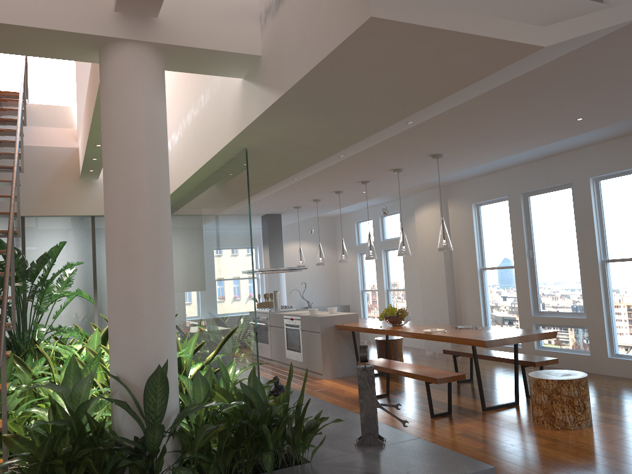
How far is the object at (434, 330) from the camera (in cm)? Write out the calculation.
Edge pixels: (423, 330), (445, 330)
Physical size ≈ 24.0 cm
Size in pixels = 445 - 423 = 22 px
Focal length ≈ 550 px
Distance = focal length × physical size / size in pixels = 550 × 24.0 / 22 = 600.0 cm
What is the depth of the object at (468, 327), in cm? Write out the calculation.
Edge pixels: (456, 327), (479, 327)
Physical size ≈ 24.8 cm
Size in pixels = 479 - 456 = 23 px
Distance = focal length × physical size / size in pixels = 550 × 24.8 / 23 = 593.0 cm
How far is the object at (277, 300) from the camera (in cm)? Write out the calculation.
Edge pixels: (275, 290), (277, 312)
Physical size ≈ 36.4 cm
Size in pixels = √((277 - 275)² + (312 - 290)²) = 22 px
Distance = focal length × physical size / size in pixels = 550 × 36.4 / 22 = 910.0 cm
